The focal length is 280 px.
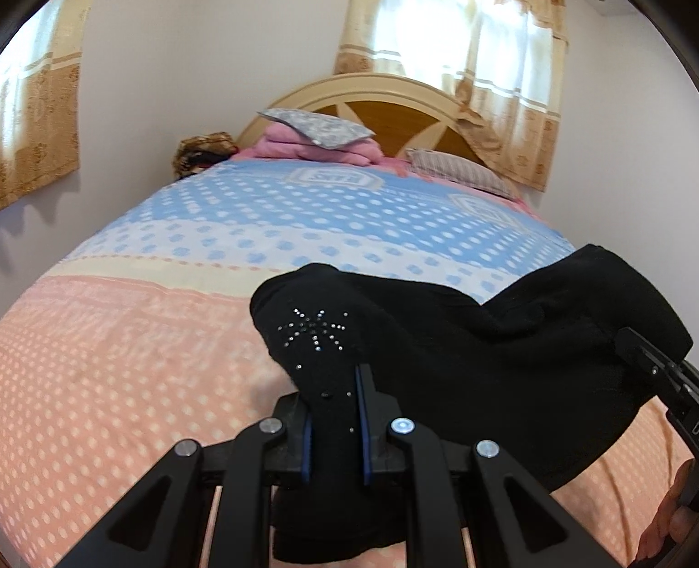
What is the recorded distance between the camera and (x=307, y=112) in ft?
3.977

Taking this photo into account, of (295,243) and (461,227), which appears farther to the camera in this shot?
(461,227)

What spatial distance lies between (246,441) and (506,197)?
163.3cm

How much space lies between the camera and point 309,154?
1.143m

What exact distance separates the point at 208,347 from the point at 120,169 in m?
1.514

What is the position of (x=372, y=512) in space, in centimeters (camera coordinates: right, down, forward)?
(0.8, 7.3, 6.8)

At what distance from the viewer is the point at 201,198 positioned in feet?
1.967

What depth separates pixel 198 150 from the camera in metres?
1.289

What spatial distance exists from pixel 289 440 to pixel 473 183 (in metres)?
1.535

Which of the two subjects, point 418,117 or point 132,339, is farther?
point 418,117

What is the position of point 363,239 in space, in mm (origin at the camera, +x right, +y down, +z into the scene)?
(26, -80, 496)

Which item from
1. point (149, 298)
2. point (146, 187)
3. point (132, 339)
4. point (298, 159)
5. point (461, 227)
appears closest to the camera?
point (132, 339)

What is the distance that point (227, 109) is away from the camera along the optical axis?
1451 millimetres

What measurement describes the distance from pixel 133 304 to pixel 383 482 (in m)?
0.343

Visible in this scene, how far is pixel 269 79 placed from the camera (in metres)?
1.366

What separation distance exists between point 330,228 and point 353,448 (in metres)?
0.461

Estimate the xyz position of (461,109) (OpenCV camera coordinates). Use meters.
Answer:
(0.685, -1.069, 1.368)

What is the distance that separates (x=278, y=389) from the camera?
0.736 ft

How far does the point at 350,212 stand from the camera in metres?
0.611

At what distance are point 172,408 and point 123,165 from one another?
158.4 cm

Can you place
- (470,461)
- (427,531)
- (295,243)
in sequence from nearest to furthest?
(427,531) → (470,461) → (295,243)

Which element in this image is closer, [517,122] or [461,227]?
[461,227]

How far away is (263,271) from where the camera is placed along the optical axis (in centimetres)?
36.9
